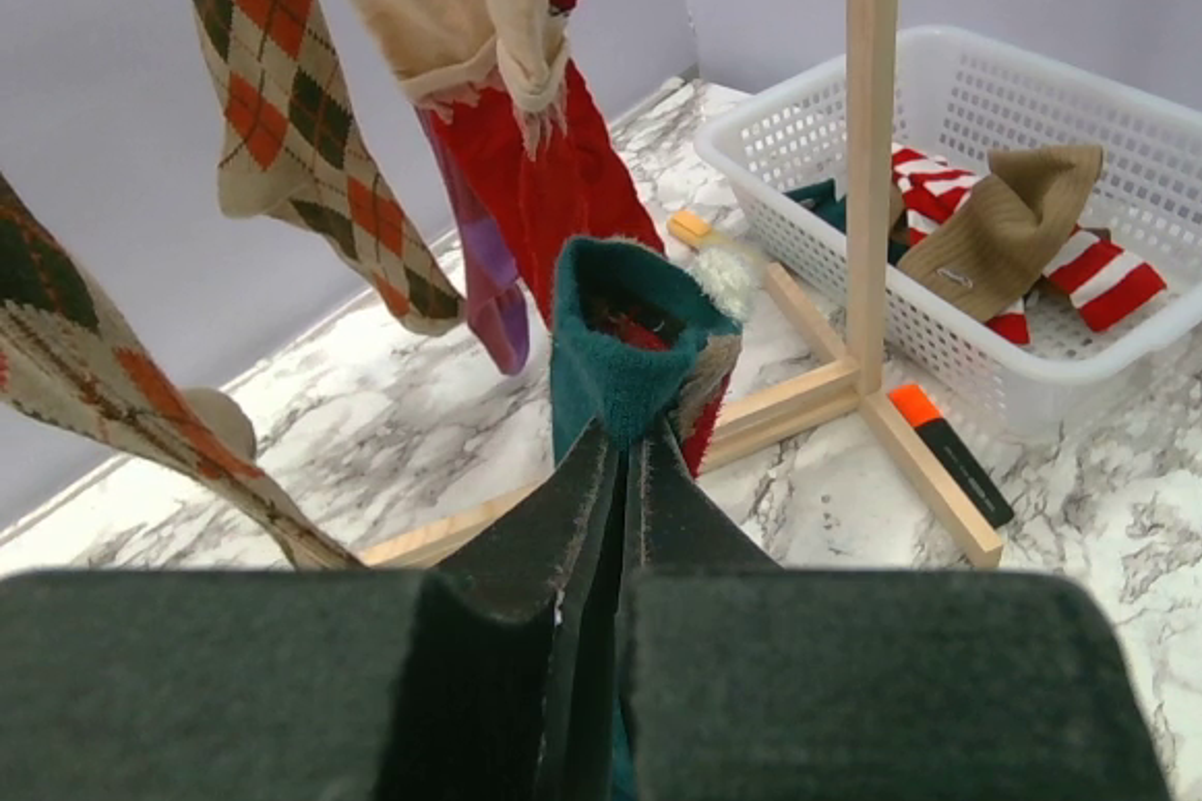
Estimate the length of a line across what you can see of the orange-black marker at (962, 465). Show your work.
Actual size ≈ 10.3 cm
Edges: (901, 389), (1007, 521)
Size in the image = √((1007 − 901)² + (521 − 389)²) = 169 px
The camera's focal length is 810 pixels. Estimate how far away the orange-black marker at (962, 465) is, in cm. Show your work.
Distance = focal length × actual size / size in the image = 810 × 10.3 / 169 = 49.4 cm
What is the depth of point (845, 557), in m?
0.460
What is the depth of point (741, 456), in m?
0.518
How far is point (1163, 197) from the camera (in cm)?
57.1
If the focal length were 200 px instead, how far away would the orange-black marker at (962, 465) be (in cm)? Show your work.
Distance = focal length × actual size / size in the image = 200 × 10.3 / 169 = 12.2 cm
